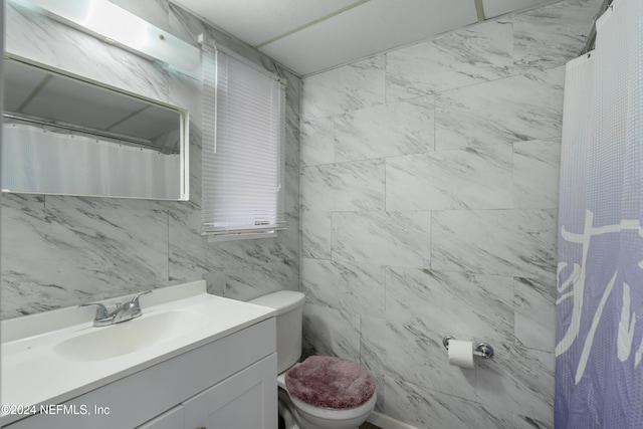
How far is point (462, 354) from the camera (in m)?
1.618
